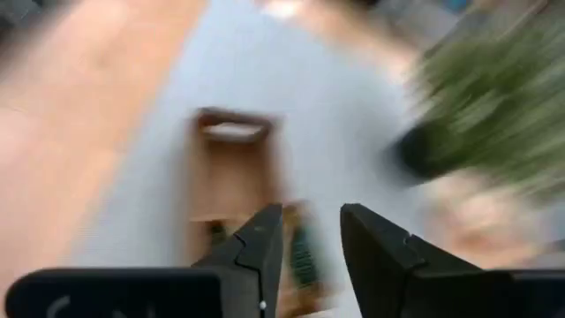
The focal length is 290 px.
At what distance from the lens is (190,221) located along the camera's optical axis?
233 millimetres

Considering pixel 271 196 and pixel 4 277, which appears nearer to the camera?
pixel 4 277

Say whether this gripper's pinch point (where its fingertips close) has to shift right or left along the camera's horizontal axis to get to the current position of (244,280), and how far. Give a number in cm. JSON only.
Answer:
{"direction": "left", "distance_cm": 1.7}

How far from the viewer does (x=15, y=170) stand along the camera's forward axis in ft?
0.622

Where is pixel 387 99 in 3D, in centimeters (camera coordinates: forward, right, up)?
(50.0, 18.4, 10.9)

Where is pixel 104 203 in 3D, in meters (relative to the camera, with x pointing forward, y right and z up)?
(0.207, -0.131, -0.031)

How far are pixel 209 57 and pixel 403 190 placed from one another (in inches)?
12.18

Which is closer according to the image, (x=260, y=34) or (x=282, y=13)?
(x=260, y=34)

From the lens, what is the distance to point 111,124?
0.236 metres

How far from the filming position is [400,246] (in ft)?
0.222

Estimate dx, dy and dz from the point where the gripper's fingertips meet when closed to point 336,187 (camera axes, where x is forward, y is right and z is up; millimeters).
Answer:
(228, 52, -13)

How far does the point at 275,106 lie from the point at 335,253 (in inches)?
7.15

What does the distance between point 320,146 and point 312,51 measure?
17.6 cm

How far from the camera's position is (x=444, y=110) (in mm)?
263

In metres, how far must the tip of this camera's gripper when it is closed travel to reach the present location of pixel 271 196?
0.141

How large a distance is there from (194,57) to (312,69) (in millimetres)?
178

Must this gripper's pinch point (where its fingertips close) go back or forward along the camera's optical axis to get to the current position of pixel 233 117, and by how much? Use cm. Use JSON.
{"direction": "forward", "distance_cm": 12.7}

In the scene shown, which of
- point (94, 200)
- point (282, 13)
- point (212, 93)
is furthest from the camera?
point (282, 13)

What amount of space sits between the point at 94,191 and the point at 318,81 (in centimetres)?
31.4

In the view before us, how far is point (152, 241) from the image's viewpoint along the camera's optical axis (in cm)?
21.2

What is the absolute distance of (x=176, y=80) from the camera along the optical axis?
0.289m

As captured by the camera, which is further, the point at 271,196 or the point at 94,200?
the point at 271,196

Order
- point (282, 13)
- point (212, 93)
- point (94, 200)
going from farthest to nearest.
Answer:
point (282, 13), point (212, 93), point (94, 200)

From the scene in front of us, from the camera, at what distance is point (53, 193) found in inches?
7.64

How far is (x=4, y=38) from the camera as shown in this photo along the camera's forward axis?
22.5 centimetres

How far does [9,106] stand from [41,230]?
97 mm

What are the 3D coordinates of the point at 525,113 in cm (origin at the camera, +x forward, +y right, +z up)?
(23.3, 20.0, 3.9)
